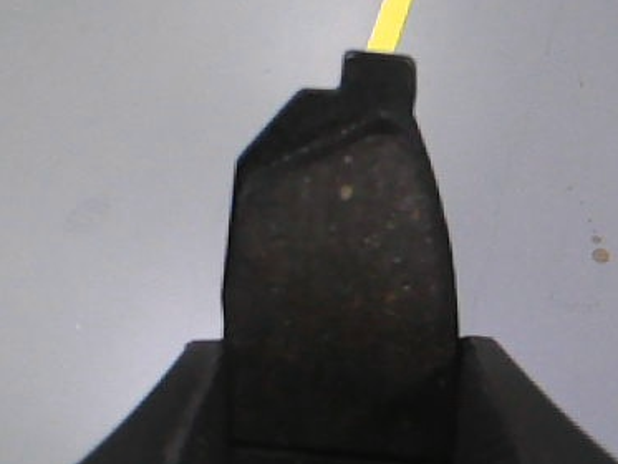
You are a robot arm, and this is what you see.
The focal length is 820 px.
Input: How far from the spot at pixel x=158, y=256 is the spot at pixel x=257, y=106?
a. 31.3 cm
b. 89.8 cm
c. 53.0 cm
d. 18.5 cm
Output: a
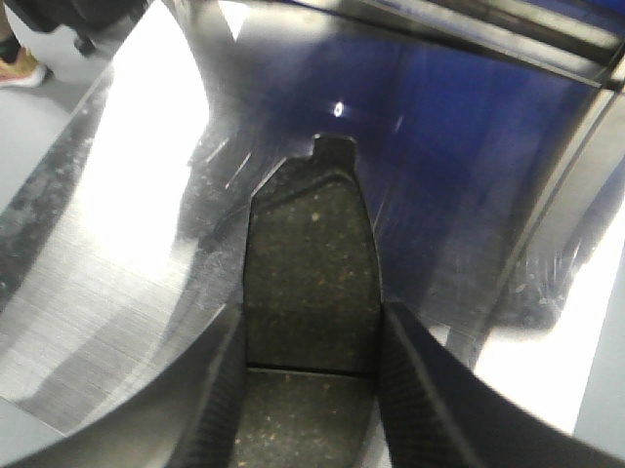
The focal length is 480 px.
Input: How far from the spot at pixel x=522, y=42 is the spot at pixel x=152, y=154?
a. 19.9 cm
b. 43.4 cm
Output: b
